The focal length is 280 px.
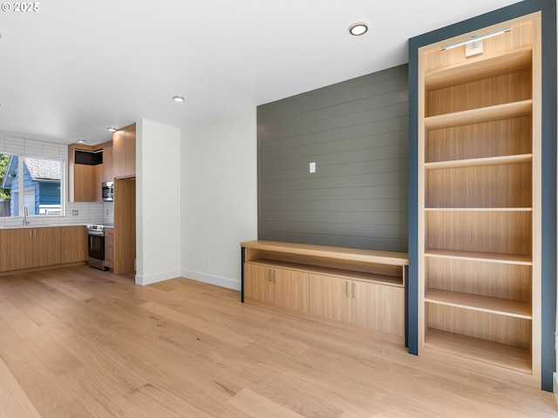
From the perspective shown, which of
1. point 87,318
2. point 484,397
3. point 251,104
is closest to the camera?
point 484,397

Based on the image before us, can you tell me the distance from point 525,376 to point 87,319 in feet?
13.3

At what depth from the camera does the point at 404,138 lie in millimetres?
2842

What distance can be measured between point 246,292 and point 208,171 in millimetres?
2102

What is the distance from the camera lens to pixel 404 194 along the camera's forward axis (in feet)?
9.31

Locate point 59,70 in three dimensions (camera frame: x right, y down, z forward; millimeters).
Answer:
(-2250, -1418, 2852)

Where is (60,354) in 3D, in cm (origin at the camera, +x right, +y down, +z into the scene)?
(-186, 124, 236)

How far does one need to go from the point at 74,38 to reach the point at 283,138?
7.57ft

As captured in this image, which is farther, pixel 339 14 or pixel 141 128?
pixel 141 128

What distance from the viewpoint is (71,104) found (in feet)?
12.5

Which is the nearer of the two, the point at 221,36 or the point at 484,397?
the point at 484,397

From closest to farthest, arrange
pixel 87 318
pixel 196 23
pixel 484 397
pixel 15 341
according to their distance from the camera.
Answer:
pixel 484 397 → pixel 196 23 → pixel 15 341 → pixel 87 318

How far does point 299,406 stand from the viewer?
1.75 metres

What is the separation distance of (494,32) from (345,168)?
64.8 inches

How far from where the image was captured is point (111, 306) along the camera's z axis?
3.53 m

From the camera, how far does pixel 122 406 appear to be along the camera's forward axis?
5.73 ft

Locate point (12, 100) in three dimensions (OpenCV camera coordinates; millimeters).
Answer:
(-3479, -1418, 3631)

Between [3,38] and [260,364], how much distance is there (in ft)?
11.1

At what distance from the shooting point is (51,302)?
12.1 feet

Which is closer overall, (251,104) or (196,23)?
(196,23)

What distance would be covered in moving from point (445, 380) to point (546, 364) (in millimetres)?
658

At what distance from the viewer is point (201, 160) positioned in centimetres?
468

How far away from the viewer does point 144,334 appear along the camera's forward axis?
8.95 feet
